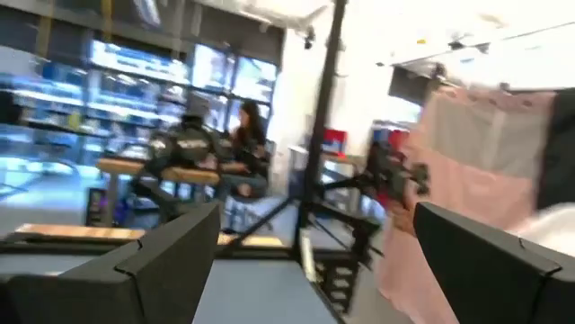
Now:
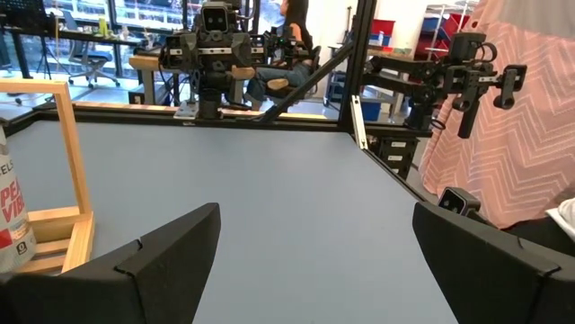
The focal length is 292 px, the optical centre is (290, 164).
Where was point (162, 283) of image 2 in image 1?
on the gripper
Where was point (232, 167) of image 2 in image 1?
hidden
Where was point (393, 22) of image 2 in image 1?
[345, 133]
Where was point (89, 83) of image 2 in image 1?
[44, 169]
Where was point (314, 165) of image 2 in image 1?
[265, 305]
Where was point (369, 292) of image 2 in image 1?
out of view
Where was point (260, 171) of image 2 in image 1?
[214, 316]
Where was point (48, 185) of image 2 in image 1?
out of view
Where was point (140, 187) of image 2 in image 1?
out of view
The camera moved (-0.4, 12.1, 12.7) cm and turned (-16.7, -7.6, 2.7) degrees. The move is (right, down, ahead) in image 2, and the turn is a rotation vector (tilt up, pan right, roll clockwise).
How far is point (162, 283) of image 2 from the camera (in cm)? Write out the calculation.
Same point in image 1: it moves with the camera, so can't triangulate
Depth by eye ≈ 6.8 cm
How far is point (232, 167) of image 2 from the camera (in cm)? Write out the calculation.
Same point in image 1: hidden, so can't triangulate
Depth by eye ≈ 55.7 cm
